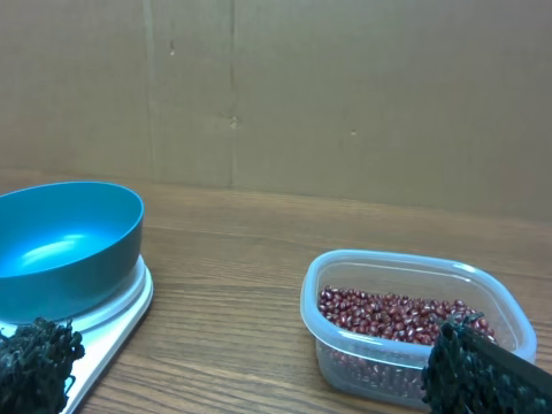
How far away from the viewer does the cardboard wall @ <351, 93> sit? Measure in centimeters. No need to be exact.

56 centimeters.

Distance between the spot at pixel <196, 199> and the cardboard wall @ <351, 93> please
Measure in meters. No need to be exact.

0.29 meters.

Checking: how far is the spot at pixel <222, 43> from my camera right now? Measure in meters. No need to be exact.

0.56 meters.

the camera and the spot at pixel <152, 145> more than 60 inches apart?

No.

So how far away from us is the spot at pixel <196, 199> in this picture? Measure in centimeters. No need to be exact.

61 centimeters.

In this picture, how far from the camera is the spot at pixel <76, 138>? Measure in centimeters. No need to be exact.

66 centimeters.

